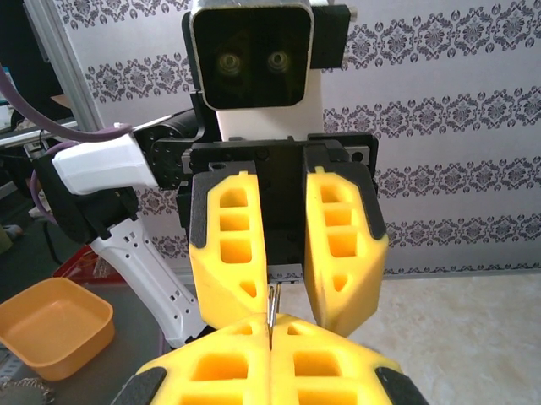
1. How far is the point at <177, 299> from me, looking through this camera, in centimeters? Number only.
46.8
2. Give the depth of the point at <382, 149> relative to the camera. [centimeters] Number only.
66.0
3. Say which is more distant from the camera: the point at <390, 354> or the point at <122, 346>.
point at <122, 346>
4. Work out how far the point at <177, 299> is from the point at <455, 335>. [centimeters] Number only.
48.9
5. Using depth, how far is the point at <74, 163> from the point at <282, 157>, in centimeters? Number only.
30.4
